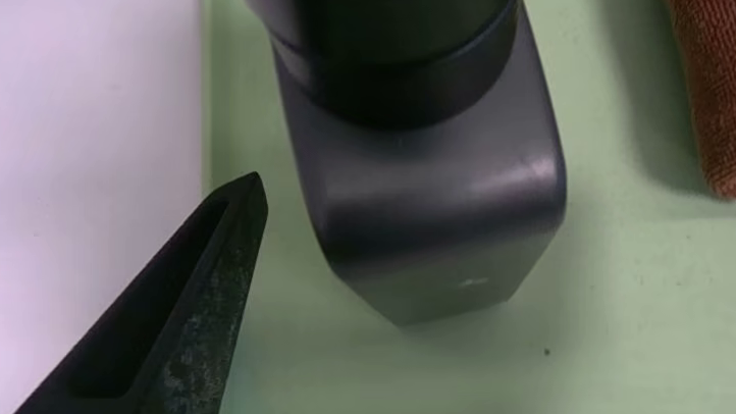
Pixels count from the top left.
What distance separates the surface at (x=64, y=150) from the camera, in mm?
About 209 mm
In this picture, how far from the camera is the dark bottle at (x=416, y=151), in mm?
About 83 mm
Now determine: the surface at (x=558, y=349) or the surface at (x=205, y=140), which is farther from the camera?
The surface at (x=205, y=140)
